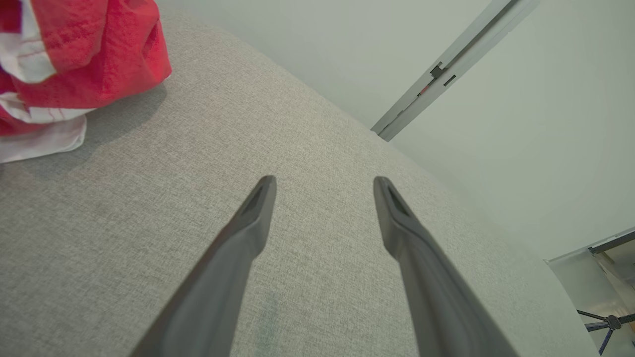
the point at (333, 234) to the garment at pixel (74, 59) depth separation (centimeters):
12.1
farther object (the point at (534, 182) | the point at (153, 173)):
point at (534, 182)
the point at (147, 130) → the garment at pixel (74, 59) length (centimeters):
8.8
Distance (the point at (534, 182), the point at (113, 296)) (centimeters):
105.0
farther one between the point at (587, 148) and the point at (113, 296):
point at (587, 148)
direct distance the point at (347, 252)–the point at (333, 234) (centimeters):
2.1
